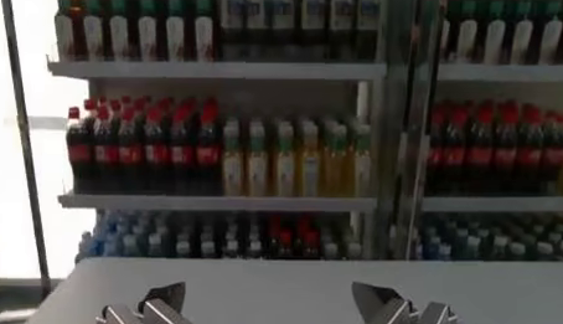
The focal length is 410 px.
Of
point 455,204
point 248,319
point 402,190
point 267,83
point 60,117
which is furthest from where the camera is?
point 60,117

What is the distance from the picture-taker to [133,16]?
1.071 metres

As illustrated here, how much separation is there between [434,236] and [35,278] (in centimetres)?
178.6

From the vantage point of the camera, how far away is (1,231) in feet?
5.898

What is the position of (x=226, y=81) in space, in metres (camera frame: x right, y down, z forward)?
(-0.191, -0.273, 1.408)

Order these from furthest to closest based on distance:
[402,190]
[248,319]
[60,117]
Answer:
1. [60,117]
2. [402,190]
3. [248,319]

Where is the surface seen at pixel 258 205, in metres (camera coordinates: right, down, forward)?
(-0.066, 0.121, 1.134)

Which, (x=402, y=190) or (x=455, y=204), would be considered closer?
(x=402, y=190)

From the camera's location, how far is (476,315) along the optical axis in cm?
51.0

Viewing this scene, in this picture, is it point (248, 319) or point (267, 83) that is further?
point (267, 83)

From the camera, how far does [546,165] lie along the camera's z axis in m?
1.208

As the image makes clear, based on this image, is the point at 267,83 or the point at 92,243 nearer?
the point at 92,243

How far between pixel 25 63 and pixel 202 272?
151.7 cm

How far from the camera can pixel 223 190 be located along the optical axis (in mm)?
1152

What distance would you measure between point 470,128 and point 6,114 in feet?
5.876

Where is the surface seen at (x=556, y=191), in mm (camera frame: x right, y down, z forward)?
(787, 88, 1239)

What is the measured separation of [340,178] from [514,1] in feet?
2.110

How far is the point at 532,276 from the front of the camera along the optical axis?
613 mm

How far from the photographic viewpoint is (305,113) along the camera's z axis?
4.712ft

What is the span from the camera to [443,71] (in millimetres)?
1118

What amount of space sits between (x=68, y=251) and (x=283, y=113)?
1.227 meters

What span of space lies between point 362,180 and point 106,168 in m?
0.714

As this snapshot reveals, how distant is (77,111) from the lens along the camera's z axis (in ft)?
3.635
